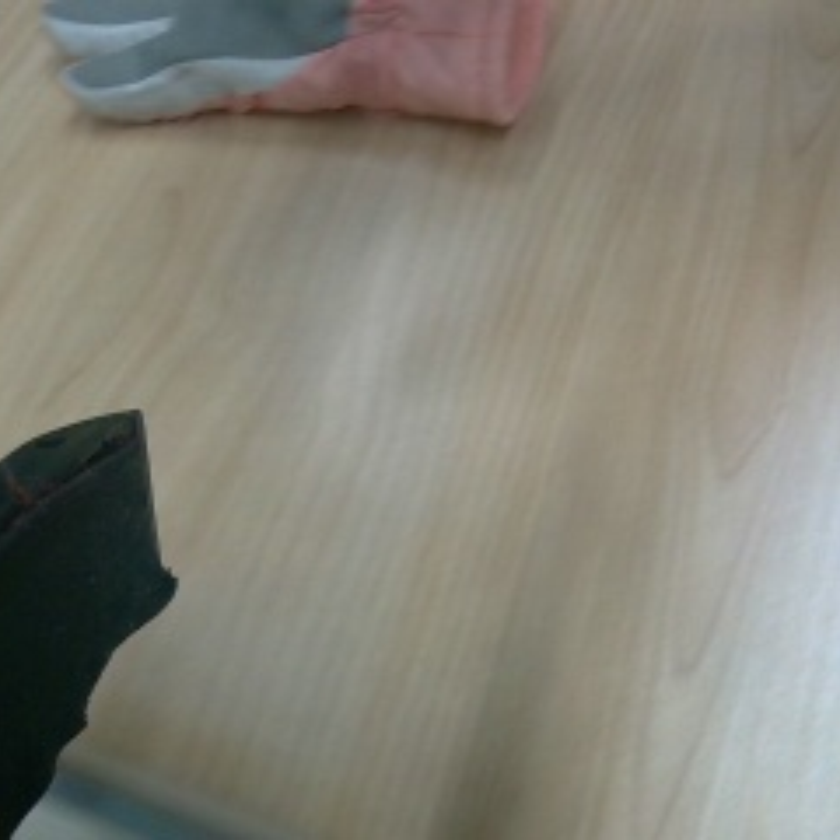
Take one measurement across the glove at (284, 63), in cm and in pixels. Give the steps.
True size ≈ 18.5 cm
Edges: (75, 63), (540, 63)
Apparent size = 540 - 75 = 465 px
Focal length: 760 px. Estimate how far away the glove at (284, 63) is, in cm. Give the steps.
Depth = focal length * true size / apparent size = 760 * 18.5 / 465 = 30.2 cm
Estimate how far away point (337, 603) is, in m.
0.226
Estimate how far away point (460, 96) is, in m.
0.269
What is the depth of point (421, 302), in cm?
26.4
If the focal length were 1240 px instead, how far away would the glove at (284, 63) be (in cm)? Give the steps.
Depth = focal length * true size / apparent size = 1240 * 18.5 / 465 = 49.3 cm
